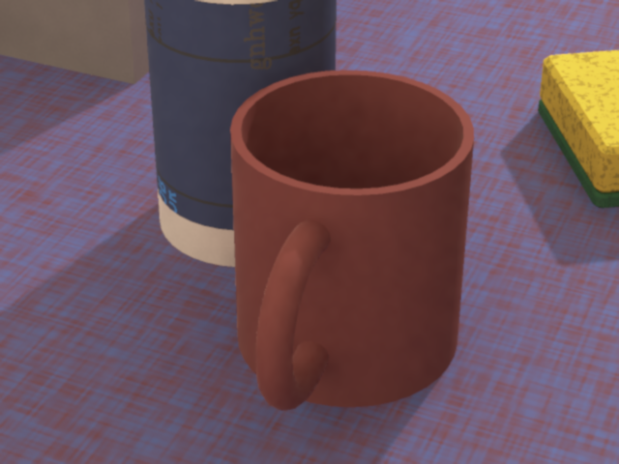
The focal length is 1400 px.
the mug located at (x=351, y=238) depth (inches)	15.0
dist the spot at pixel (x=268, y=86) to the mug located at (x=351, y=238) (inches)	2.6
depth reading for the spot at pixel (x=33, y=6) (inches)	22.6
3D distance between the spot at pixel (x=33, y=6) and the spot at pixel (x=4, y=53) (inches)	1.2
